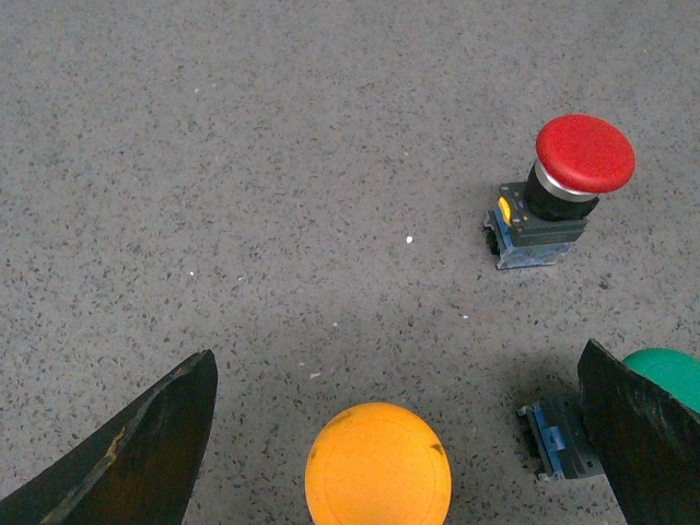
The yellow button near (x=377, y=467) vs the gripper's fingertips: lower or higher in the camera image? Lower
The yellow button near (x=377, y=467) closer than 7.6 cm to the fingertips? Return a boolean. True
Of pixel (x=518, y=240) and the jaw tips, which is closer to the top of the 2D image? Pixel (x=518, y=240)
